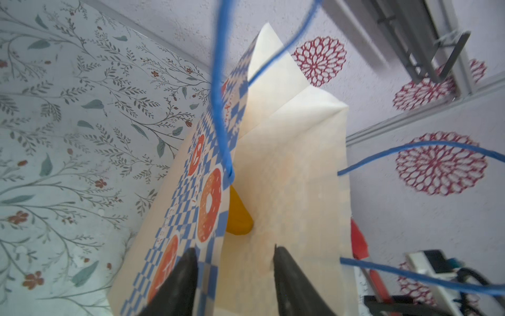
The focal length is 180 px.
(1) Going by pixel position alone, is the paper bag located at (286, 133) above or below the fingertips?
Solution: In the photo, the paper bag located at (286, 133) is above the fingertips.
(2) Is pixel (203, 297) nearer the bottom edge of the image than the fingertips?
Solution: Yes.
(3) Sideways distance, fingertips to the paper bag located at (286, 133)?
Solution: Around 0.081 metres to the right.
